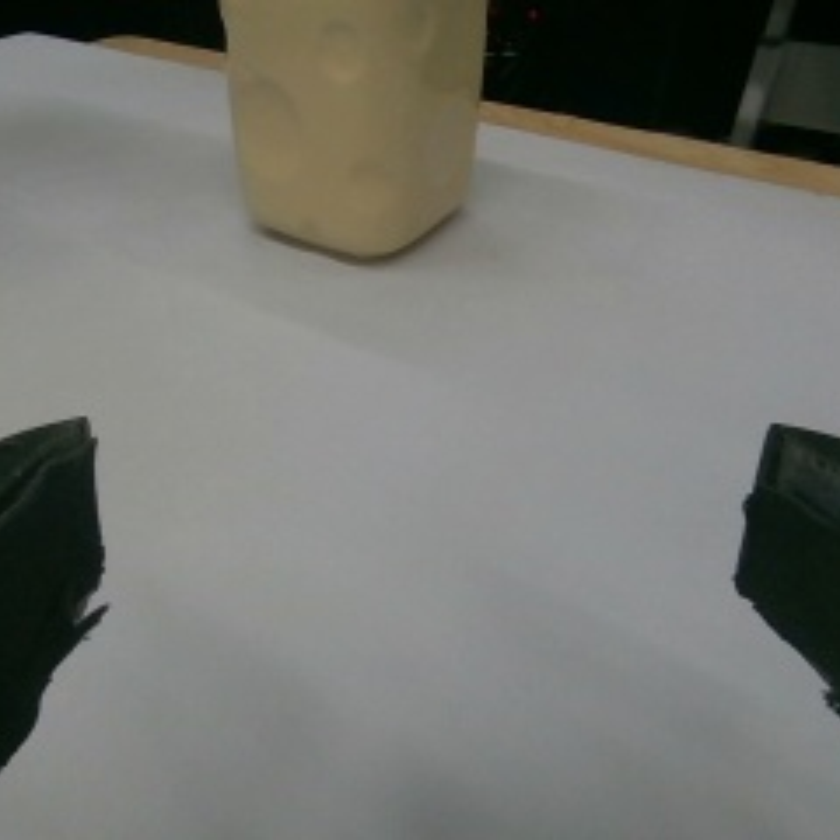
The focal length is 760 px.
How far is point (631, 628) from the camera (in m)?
0.176
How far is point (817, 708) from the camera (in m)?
0.159
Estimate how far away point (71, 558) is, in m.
0.084
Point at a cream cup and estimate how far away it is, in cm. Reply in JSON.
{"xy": [355, 113], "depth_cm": 26.6}
